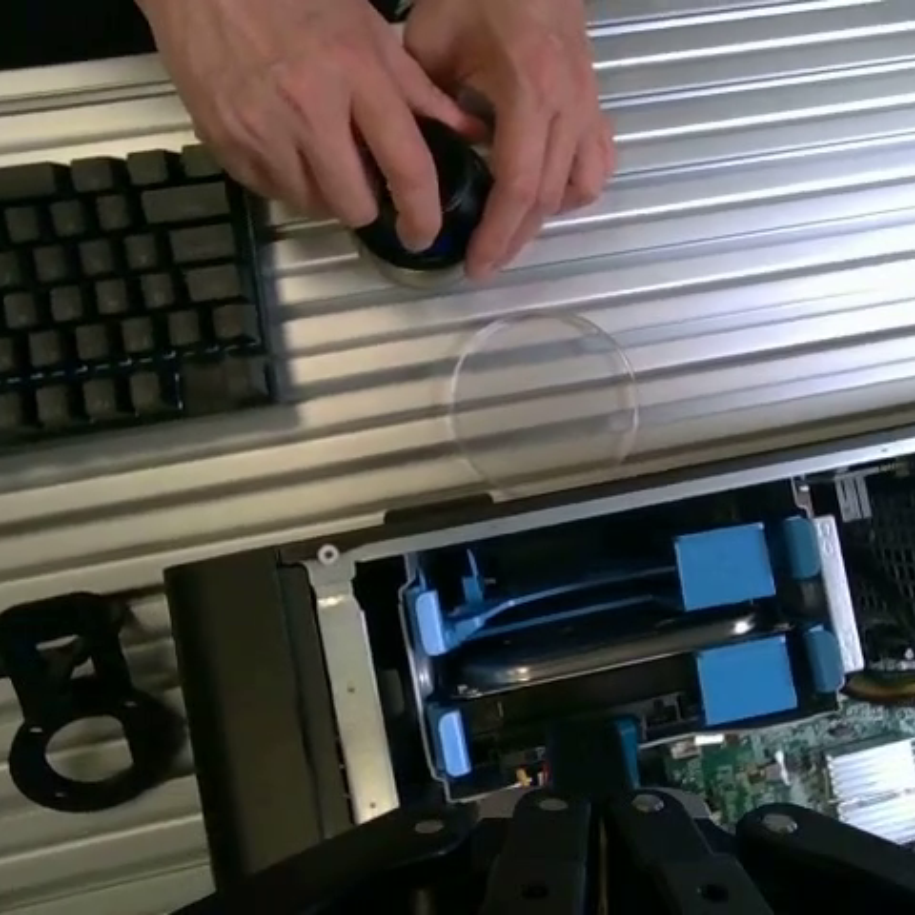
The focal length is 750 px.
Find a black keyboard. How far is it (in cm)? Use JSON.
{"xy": [96, 290], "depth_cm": 32.4}
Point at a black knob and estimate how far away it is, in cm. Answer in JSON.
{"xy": [464, 176], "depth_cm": 31.9}
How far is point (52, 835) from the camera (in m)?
0.339
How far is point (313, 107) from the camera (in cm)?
27.1
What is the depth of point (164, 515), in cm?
35.2
